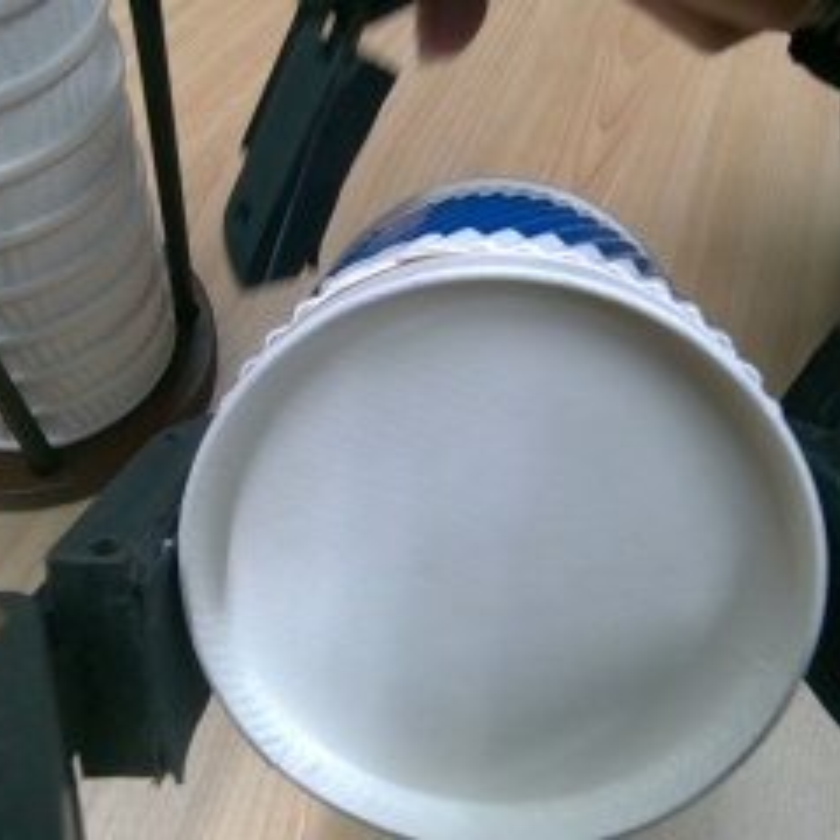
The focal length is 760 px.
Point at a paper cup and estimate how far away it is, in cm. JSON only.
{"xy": [498, 533], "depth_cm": 7.5}
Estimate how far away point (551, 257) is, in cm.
6.8
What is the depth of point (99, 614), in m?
0.069
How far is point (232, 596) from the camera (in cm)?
7.8
